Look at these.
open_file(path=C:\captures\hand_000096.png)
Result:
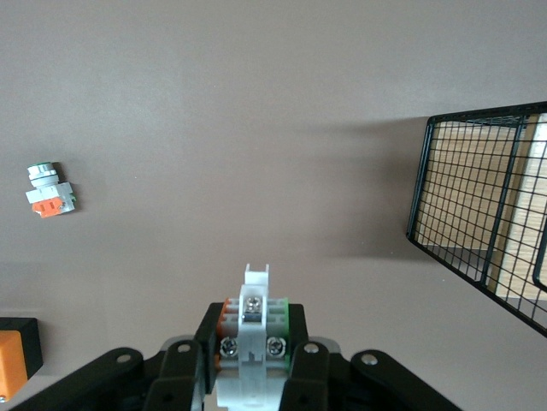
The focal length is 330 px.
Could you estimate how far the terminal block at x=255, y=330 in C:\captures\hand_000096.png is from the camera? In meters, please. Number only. 0.128
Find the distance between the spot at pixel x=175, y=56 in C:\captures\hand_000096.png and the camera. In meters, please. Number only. 0.382
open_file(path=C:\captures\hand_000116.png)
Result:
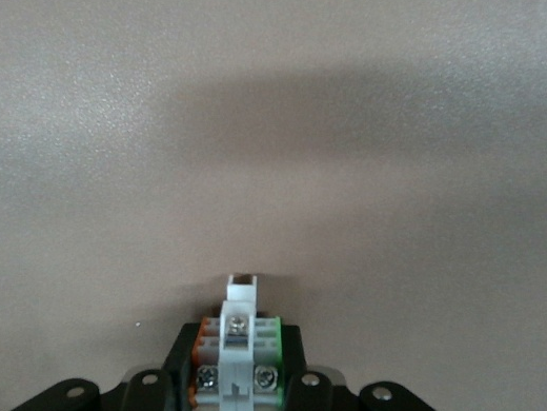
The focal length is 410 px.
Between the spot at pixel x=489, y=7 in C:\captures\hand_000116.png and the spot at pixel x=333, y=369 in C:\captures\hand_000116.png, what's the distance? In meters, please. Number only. 0.142
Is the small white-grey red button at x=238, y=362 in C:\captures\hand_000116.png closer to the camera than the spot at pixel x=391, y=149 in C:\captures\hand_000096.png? Yes
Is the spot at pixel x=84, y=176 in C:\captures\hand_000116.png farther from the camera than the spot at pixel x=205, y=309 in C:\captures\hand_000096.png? No
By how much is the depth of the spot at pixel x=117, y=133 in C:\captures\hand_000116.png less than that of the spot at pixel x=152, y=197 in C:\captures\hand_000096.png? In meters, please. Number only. 0.272
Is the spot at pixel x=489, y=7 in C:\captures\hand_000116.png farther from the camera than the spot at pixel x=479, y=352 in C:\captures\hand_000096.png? No
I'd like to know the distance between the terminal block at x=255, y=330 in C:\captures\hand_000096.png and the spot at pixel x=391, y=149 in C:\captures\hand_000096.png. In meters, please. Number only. 0.342
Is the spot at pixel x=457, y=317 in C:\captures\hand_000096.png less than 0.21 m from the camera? No
